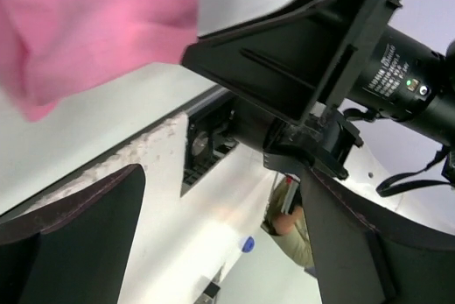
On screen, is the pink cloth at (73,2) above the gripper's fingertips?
Yes
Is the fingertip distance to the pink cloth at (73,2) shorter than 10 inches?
Yes
